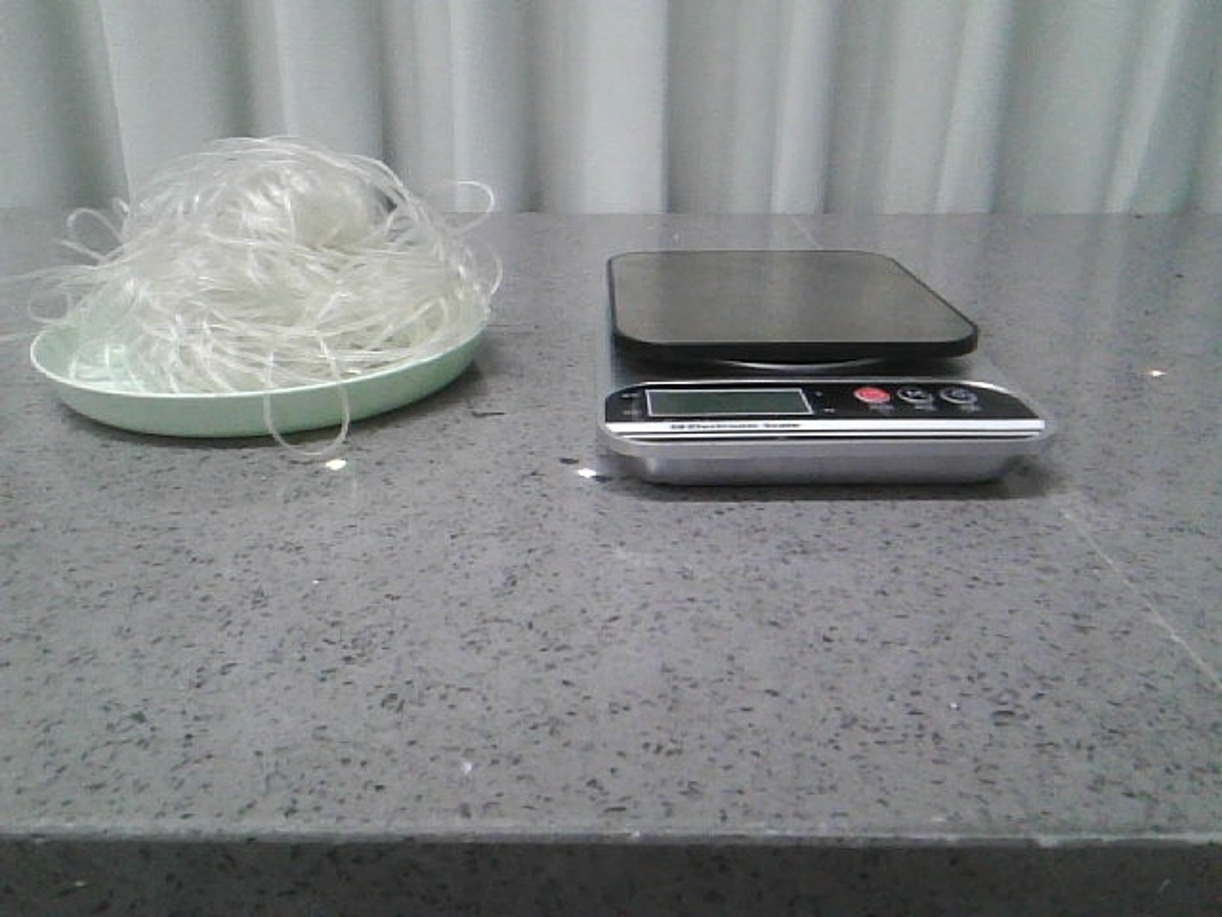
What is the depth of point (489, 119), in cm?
74.1
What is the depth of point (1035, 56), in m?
0.787
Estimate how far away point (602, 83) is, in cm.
74.2
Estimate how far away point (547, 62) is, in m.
0.797
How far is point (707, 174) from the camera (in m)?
0.828
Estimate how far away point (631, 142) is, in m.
0.741
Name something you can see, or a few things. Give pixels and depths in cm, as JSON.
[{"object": "white translucent vermicelli bundle", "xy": [260, 264], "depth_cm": 34.3}, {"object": "pale green round plate", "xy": [140, 377], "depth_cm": 35.6}, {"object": "white pleated curtain", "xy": [564, 107], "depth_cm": 80.4}, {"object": "silver black kitchen scale", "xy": [749, 367], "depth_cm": 34.7}]
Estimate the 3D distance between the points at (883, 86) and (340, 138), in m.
0.451
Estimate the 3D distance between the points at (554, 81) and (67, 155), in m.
0.416
